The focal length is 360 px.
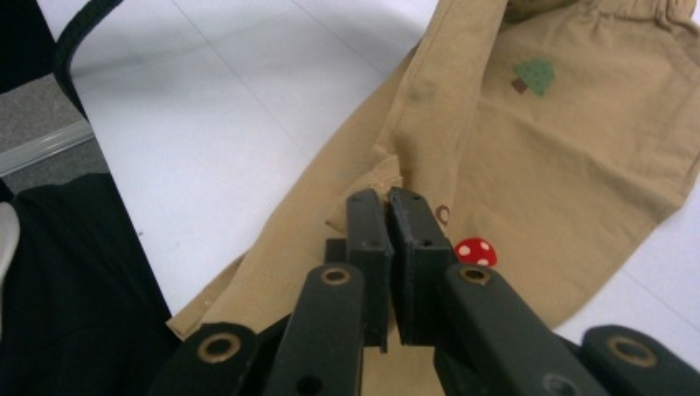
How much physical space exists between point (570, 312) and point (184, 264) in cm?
20.0

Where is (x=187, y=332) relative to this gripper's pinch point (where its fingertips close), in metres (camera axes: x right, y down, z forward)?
(-0.084, 0.056, 0.053)

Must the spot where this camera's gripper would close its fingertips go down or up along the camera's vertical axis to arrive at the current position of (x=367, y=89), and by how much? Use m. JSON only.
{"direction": "up", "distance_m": 0.088}

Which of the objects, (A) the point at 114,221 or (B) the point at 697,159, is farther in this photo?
(A) the point at 114,221

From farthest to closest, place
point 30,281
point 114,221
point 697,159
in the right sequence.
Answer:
point 114,221, point 30,281, point 697,159

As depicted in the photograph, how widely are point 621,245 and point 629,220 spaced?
18mm

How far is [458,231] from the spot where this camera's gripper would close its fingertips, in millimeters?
102

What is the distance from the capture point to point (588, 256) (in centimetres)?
19.0

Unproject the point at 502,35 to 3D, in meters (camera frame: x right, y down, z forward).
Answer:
(0.122, -0.129, 0.284)

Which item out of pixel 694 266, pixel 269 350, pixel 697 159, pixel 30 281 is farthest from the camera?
pixel 30 281

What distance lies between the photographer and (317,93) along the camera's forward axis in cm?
27.0

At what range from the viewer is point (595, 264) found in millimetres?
188

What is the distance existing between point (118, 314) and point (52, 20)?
271 millimetres

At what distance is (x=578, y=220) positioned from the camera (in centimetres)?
20.1

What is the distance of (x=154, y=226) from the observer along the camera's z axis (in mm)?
207

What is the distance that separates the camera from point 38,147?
3.483 feet

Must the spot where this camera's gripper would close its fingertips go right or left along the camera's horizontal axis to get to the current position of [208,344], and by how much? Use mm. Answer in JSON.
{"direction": "left", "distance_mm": 31}

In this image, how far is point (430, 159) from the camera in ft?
0.484

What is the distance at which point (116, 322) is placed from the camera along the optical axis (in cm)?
27.4

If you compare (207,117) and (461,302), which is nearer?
(461,302)

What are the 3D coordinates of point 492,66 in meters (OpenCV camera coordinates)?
(0.106, -0.097, 0.264)

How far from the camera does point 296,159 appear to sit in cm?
23.5

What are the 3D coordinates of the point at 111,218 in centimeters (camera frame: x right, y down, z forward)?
(-21.6, 1.9, 32.3)

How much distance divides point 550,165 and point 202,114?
0.236 m

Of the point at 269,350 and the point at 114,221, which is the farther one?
the point at 114,221

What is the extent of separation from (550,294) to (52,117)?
1463mm

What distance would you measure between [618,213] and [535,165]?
2.01 inches
